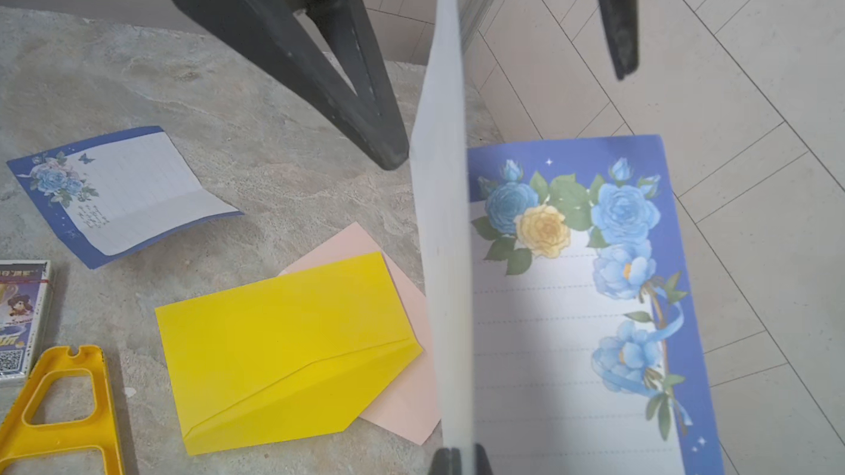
Is the width of the yellow envelope at (x=284, y=351) smaller than 6 cm? nope
Give the horizontal direction the yellow envelope at (x=284, y=351) has to move in to be centred in the image. right
From the yellow envelope at (x=284, y=351) to the pink envelope at (x=403, y=410): what is the 3D move in camera-relative left/right, up/down and forward/back? Measure in centimetres. Use signs: + is right and up and forward. (11.4, -6.5, 2.5)
